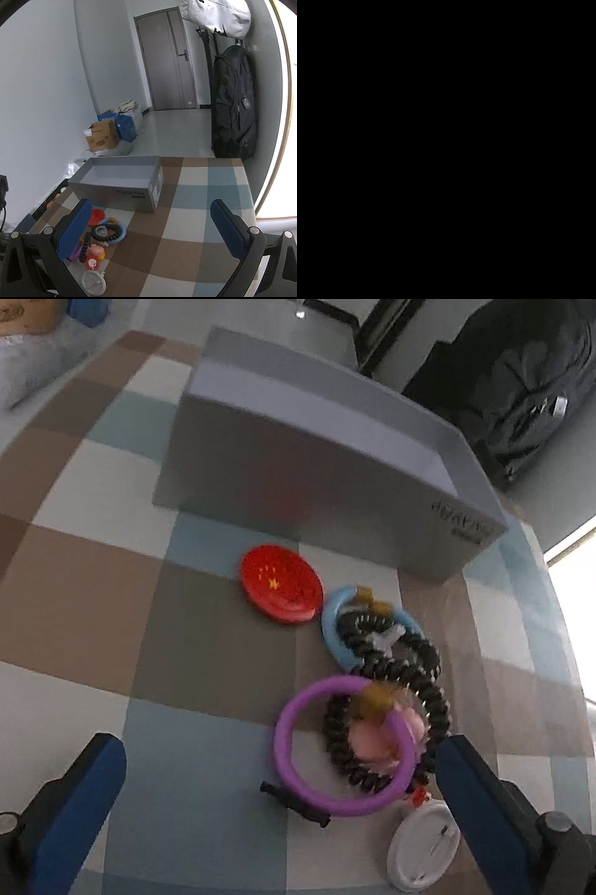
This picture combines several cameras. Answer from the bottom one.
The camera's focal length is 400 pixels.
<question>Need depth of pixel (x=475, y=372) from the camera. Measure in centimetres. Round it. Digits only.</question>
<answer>44</answer>
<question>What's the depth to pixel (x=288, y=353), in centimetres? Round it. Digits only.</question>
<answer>20</answer>
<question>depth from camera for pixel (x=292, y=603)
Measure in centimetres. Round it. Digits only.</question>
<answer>17</answer>
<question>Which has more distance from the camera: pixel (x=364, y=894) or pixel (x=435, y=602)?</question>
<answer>pixel (x=435, y=602)</answer>
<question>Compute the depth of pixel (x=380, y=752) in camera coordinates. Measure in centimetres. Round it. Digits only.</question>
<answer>14</answer>
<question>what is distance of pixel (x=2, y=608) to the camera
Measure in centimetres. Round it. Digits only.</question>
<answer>12</answer>
